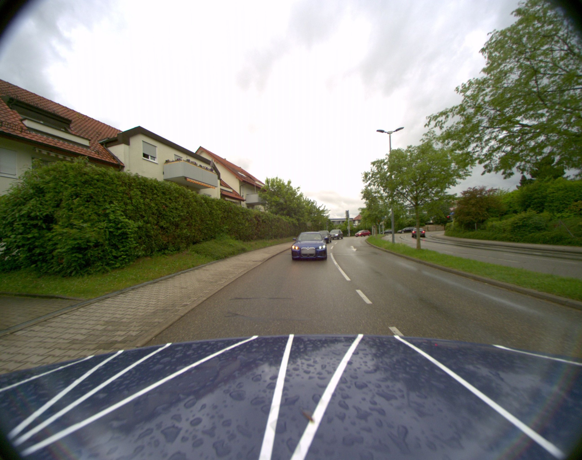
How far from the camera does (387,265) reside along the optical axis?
30.1ft

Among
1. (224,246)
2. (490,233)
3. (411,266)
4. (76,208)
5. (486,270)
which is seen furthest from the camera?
(490,233)

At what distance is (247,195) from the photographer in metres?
30.1

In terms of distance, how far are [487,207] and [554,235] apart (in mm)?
10456

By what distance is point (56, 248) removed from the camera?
5.85m

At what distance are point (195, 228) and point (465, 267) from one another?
11.7m

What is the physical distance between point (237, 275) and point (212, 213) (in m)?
5.93

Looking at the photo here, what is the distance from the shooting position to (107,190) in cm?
633

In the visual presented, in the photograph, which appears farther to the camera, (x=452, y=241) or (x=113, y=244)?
(x=452, y=241)

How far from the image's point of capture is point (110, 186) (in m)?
6.46

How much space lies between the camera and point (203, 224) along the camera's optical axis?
1126 cm

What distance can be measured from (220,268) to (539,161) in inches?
410

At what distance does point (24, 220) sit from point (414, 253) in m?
14.8

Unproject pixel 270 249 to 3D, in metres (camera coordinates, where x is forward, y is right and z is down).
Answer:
(16.86, -1.78, 1.42)

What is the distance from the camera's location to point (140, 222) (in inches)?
310

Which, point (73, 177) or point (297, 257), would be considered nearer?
point (73, 177)

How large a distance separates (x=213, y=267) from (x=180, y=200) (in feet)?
11.4

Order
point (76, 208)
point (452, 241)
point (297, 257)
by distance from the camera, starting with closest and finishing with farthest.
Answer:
point (76, 208), point (297, 257), point (452, 241)

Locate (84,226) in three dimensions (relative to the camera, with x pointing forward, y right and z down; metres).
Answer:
(5.81, -5.89, -0.15)

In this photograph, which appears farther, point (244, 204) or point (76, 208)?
point (244, 204)

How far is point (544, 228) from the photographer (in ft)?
49.3

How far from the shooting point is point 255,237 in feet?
57.9

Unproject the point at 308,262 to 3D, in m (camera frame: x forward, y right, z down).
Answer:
(10.58, 0.85, 1.56)
